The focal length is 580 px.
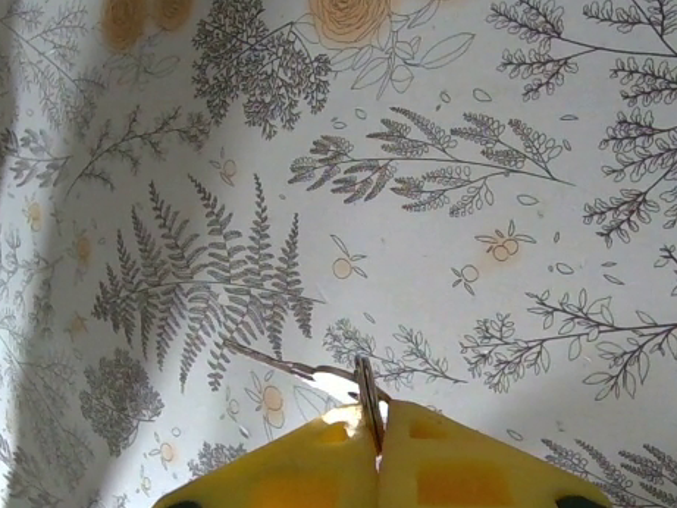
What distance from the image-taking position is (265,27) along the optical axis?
236 millimetres

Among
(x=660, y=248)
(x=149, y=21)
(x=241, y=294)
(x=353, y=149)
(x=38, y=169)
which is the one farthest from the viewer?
(x=38, y=169)

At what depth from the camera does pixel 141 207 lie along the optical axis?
29.3 cm

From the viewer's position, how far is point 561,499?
63 mm

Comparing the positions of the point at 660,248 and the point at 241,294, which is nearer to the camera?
the point at 660,248

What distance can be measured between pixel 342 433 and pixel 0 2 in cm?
41.6

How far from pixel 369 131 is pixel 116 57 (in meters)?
0.168

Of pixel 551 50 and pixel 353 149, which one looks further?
pixel 353 149

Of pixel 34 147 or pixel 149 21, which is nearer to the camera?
pixel 149 21

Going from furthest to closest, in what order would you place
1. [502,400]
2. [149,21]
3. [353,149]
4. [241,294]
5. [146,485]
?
[146,485] → [149,21] → [241,294] → [353,149] → [502,400]

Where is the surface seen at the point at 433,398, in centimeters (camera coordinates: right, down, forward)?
(3.3, 4.9, 19.9)

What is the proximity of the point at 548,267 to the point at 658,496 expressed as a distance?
69 millimetres

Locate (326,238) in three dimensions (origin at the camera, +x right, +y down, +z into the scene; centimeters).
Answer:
(-0.4, -0.6, 22.3)

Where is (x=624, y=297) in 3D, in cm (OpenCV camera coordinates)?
(8.1, 1.2, 15.9)

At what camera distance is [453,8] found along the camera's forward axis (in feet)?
0.605

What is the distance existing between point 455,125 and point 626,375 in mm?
92

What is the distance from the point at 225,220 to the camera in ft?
0.843

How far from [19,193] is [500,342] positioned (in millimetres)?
323

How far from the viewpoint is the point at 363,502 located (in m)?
0.065

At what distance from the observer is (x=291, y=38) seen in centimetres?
22.7

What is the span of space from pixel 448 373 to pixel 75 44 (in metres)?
0.277

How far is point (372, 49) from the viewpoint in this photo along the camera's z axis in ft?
0.672

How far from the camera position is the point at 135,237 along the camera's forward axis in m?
0.298
